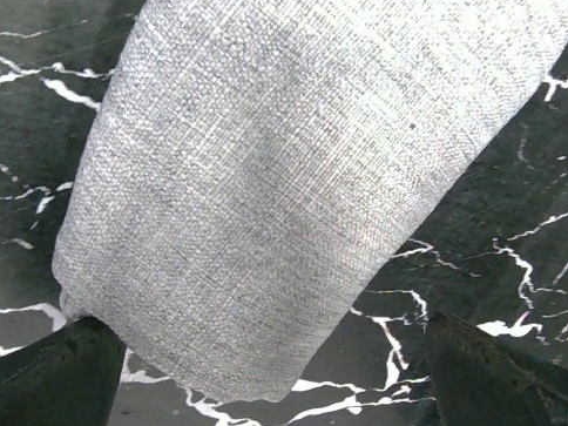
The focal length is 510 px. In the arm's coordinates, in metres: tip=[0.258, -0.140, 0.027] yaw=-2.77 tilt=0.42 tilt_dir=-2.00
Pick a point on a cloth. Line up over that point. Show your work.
Cloth: pixel (319, 86)
Spot straight below the gripper: (272, 315)
Error right in the image ≈ 0.005 m
Error up in the image ≈ 0.070 m
Image right, in the arm's axes = (cos(yaw), sin(yaw)) = (cos(-2.77), sin(-2.77)) = (-0.932, -0.363)
Image up, in the arm's axes = (-sin(yaw), cos(yaw)) = (0.363, -0.932)
Move = error right × image right + error up × image up = 0.005 × (-0.932, -0.363) + 0.070 × (0.363, -0.932) = (0.021, -0.067) m
New position = tip + move = (0.258, -0.140) + (0.021, -0.067) = (0.279, -0.207) m
Distance to move = √(0.021² + (-0.067)²) = 0.070 m
Already lined up (within 0.02 m)? 0.070 ≥ 0.02, so no
